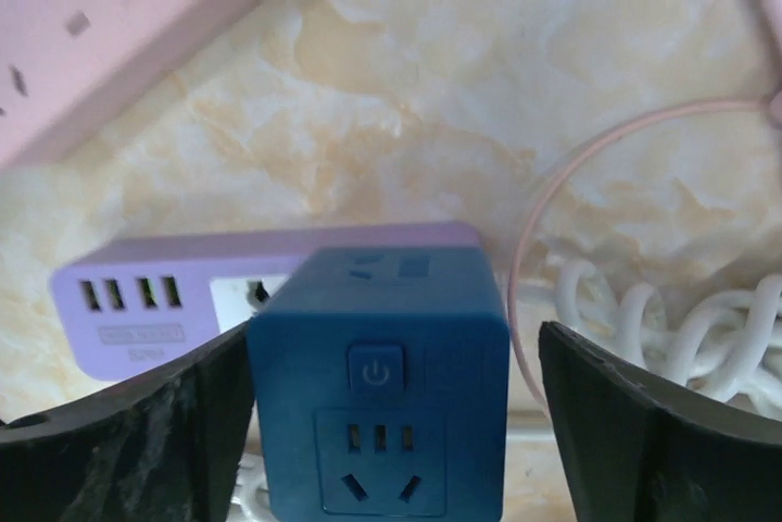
A gripper sweeps horizontally across the image from the left edge to the right edge. Which does it pass first, the dark blue cube plug adapter @ [382, 370] or the purple power strip @ [160, 315]?
a: the purple power strip
b: the dark blue cube plug adapter
Answer:
a: the purple power strip
If you cropped inward from the right edge of this photo, which would be cut off first, the purple power strip @ [160, 315] or the dark blue cube plug adapter @ [382, 370]?
a: the dark blue cube plug adapter
b: the purple power strip
Answer:
a: the dark blue cube plug adapter
